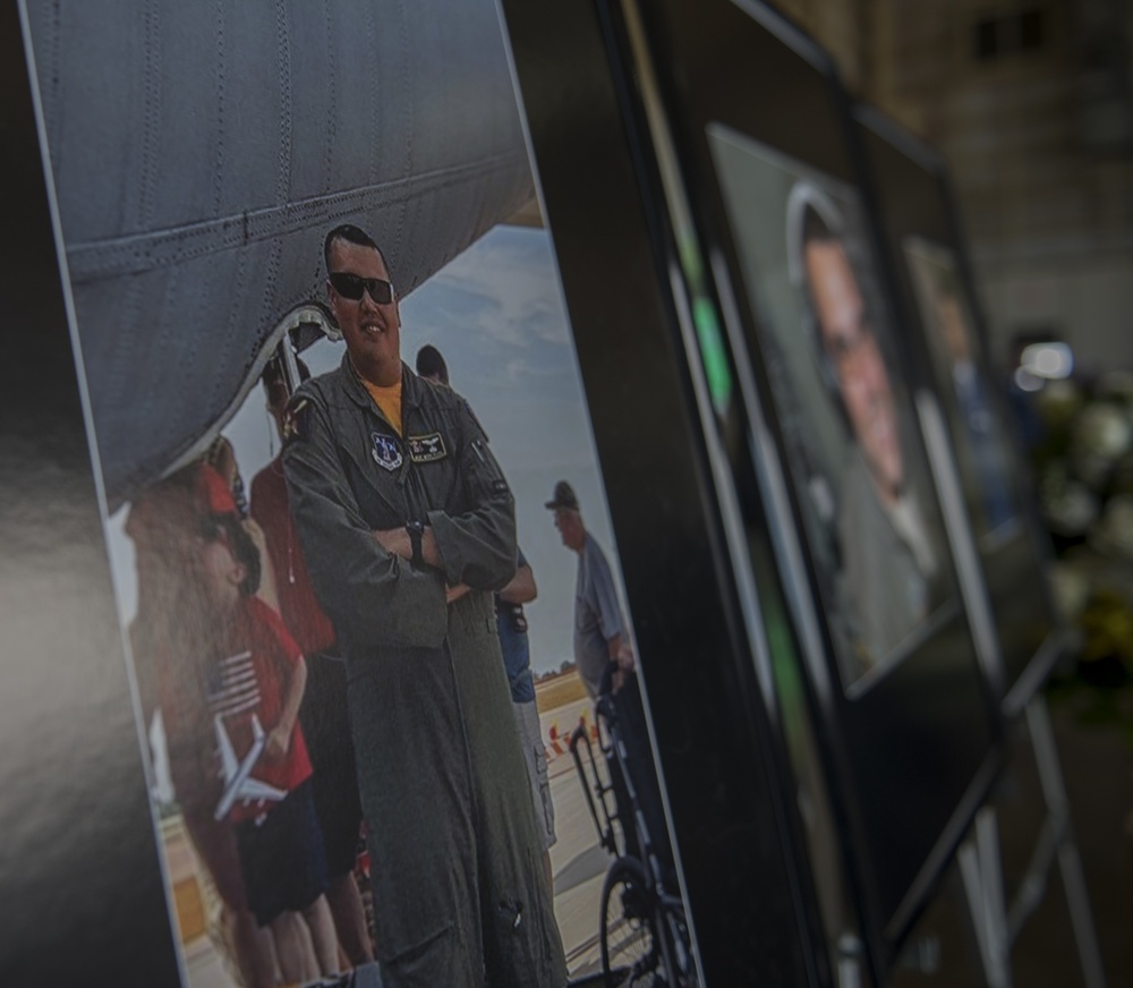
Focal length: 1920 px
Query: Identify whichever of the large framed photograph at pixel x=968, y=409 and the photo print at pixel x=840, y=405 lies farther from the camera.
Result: large framed photograph
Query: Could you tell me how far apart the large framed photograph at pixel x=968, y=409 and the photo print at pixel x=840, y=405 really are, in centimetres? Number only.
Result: 86.7
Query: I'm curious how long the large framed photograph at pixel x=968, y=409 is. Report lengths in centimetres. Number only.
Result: 75.1
